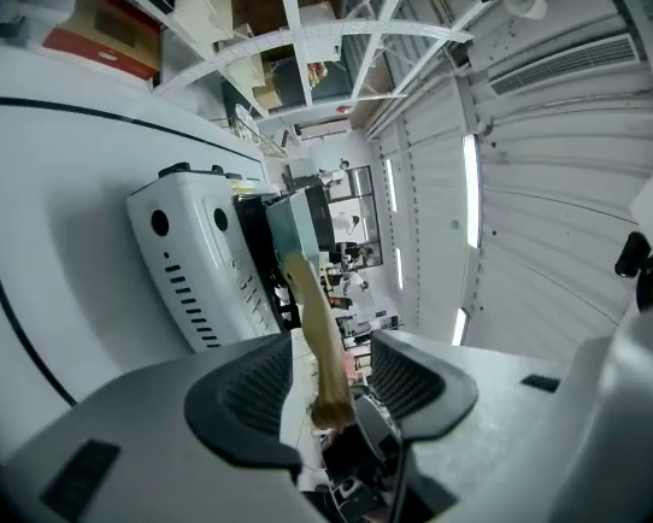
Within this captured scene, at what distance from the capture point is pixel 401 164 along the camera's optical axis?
10.981 feet

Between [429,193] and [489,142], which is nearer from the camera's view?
[489,142]

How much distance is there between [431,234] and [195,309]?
3.83 meters

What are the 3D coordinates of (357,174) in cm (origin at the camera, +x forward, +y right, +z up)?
(408.3, 74.5, 213.0)

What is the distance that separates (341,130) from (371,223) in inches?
90.60

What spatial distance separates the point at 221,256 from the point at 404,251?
4472 mm

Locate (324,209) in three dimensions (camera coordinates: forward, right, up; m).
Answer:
(1.247, -0.014, 0.371)

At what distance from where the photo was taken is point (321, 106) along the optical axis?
1362mm

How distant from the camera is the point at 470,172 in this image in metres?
1.42

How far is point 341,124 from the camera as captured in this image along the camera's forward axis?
3362mm

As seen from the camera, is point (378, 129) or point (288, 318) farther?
point (378, 129)

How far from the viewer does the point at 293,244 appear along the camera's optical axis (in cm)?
21.9

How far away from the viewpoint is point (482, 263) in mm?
1986

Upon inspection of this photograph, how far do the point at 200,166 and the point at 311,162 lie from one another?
169.99 inches

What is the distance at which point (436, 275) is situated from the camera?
3.35 m

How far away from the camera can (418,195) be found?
3.38m

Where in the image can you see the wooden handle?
[315,340]

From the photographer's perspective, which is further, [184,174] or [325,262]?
[325,262]
